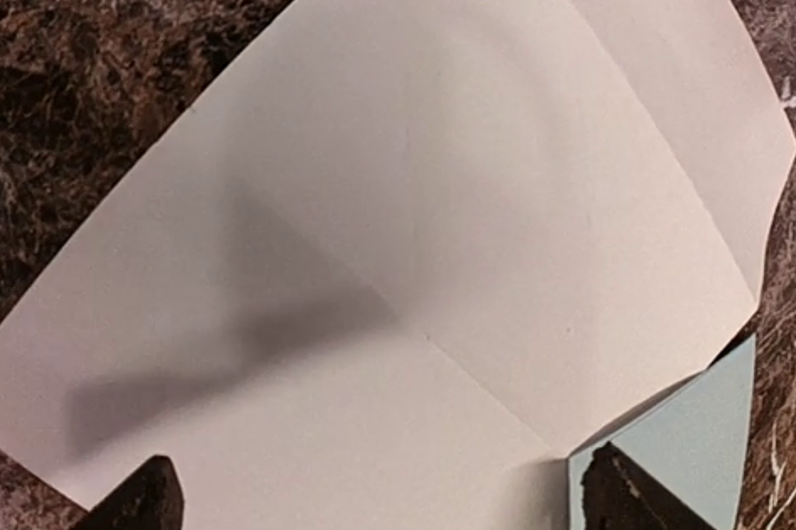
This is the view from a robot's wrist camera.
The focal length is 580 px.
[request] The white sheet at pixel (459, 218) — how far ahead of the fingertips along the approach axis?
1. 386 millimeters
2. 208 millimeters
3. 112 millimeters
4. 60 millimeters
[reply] 4. 60 millimeters
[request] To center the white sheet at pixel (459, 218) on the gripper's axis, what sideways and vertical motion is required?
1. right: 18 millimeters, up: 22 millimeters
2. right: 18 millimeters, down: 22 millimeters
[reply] 1. right: 18 millimeters, up: 22 millimeters
